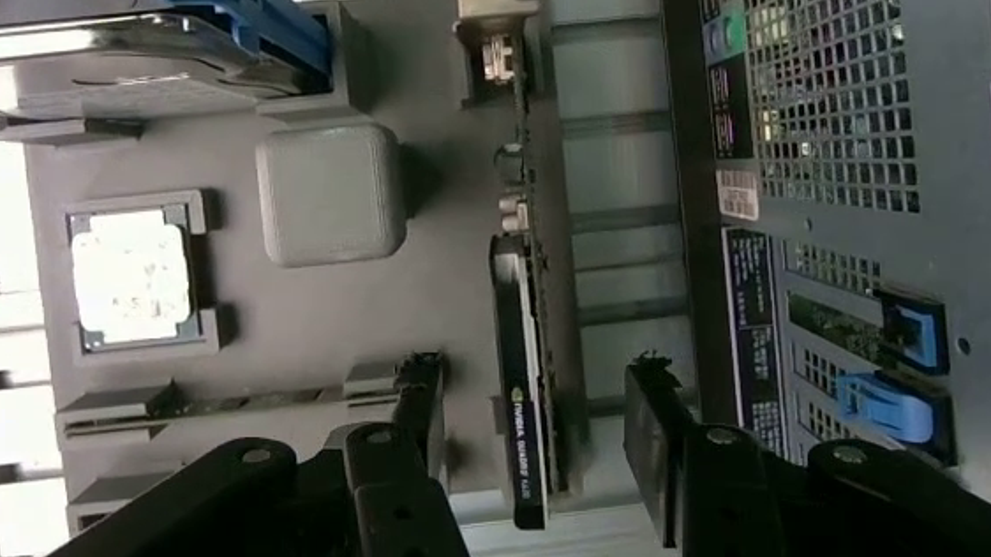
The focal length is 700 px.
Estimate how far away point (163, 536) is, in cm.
7.9
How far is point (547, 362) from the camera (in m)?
0.221
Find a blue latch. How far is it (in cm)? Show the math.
Location: (877, 406)
Opposite edges: (836, 390), (934, 424)
Span in pixels = √((934 − 836)² + (424 − 390)²) = 104 px
Actual span ≈ 2.4 cm
Depth = focal length × actual span / span in pixels = 700 × 2.4 / 104 = 16.2 cm
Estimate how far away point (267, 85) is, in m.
0.214
